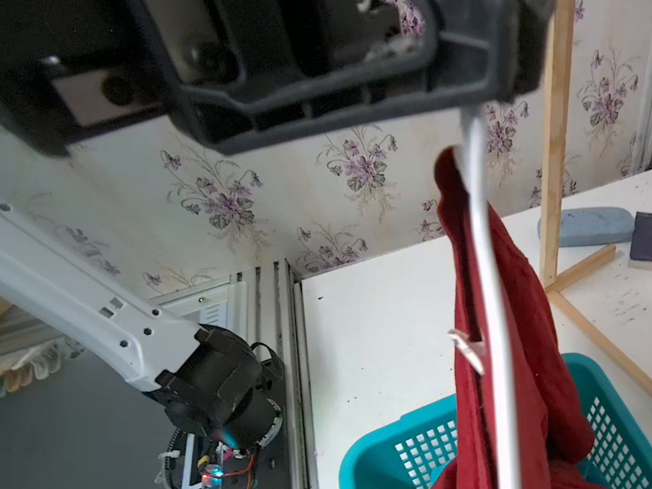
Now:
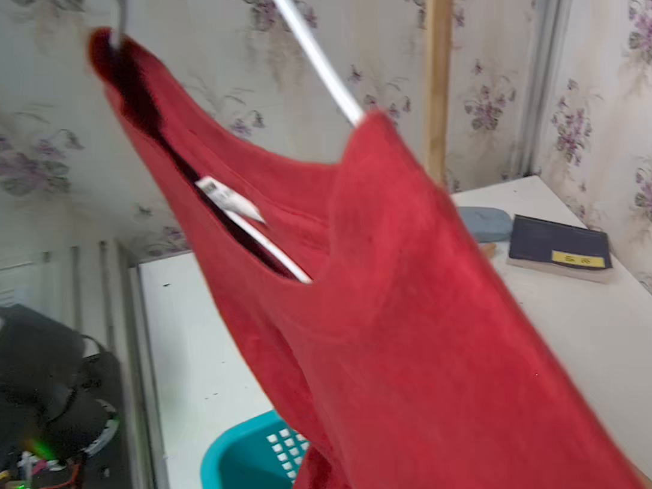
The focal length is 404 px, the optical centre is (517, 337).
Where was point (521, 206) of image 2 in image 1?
[644, 202]
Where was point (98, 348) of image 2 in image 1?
[270, 353]
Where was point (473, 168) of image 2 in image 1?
[591, 167]
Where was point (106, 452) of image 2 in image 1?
[273, 445]
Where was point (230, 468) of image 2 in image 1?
[364, 473]
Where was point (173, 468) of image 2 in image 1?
[321, 464]
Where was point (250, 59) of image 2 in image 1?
hidden
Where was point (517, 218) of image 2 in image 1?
[640, 216]
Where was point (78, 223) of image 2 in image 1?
[259, 248]
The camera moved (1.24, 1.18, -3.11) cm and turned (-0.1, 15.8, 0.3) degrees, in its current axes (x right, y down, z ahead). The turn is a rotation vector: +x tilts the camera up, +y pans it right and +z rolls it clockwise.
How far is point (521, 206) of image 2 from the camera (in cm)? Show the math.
Same point in image 1: (644, 202)
Lens distortion: small, but non-square pixels can throw off triangulation
Depth by eye ≈ 80.4 cm
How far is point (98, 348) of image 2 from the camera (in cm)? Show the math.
Same point in image 1: (270, 353)
Lens distortion: small
With the camera's turn undone = (270, 353) rotated by (0.1, -15.8, -0.3) degrees = (80, 358)
Parallax in x = 80 - 98 = -18 px
Pixels from centre = 80 - 517 = -437 px
Depth = (focal length × move right - pixels from centre × move ahead) / parallax = (404 × 1.24 - (-437) × (-3.11)) / (-18) = (500.96 - 1359.07) / (-18) = -858.11 / (-18) = 47.7 cm
